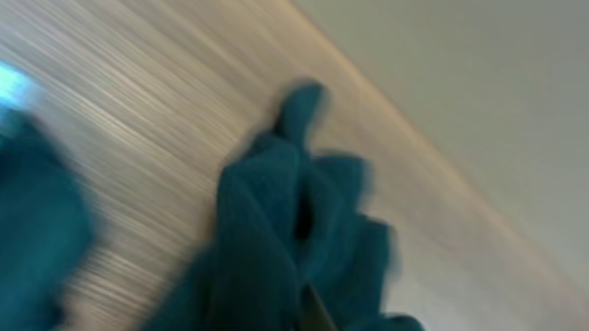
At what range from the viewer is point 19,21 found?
0.790 feet

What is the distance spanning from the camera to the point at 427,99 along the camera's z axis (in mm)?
399

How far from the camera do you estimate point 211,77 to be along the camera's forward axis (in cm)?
31.2

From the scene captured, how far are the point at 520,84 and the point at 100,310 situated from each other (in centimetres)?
33.8

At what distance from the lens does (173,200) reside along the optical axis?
0.901 ft

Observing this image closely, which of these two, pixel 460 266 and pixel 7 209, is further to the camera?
pixel 460 266

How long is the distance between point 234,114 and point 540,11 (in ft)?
0.727

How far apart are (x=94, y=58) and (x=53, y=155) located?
7.3 cm

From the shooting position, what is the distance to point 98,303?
237 mm

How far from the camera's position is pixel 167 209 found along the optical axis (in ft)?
0.891

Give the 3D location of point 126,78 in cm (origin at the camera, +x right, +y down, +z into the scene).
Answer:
(-10.9, -5.6, 27.3)

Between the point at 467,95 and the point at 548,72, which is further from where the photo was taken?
the point at 467,95

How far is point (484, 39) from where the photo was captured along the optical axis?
32.1 cm

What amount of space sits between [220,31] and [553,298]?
502mm

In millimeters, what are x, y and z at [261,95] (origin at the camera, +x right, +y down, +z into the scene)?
(-26, -55, 336)

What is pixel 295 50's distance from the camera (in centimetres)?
36.6

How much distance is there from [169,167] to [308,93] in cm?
13.8

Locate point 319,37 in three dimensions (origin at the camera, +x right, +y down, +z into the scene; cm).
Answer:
(2.2, -11.6, 38.5)

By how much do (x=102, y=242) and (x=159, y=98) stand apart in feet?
0.326

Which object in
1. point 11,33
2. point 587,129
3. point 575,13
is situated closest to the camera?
point 11,33

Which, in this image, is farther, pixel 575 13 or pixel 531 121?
pixel 531 121

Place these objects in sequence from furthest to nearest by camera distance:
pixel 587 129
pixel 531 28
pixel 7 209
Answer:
1. pixel 587 129
2. pixel 531 28
3. pixel 7 209

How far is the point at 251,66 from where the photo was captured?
1.100 ft
